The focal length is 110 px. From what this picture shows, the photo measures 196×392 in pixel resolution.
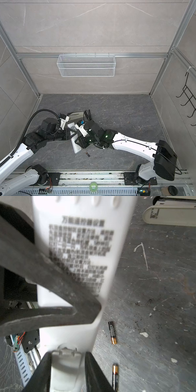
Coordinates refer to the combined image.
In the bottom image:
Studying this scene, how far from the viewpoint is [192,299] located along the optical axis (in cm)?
24.8

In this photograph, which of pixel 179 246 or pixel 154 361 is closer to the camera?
pixel 154 361

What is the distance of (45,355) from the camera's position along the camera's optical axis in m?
0.076

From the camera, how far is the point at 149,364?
232mm

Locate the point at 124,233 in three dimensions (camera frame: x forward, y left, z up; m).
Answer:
(0.058, -0.012, 0.027)

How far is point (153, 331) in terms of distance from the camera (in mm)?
245

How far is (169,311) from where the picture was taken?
0.250 meters

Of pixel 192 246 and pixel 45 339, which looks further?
pixel 192 246

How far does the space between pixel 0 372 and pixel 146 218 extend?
1.965ft

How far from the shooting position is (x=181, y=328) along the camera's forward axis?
239 millimetres

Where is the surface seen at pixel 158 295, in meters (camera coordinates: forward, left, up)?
(0.261, -0.114, -0.003)

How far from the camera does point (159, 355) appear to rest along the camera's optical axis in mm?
234

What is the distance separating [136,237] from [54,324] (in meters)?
0.309

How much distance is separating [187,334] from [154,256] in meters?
0.153

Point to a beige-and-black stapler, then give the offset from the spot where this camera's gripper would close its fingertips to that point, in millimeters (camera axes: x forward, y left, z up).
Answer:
(186, 214), offset (183, -193, 198)

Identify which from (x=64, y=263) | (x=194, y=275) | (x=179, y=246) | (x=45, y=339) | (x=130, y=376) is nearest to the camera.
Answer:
(x=64, y=263)

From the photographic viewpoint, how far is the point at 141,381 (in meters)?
0.228

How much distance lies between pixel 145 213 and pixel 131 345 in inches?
11.10
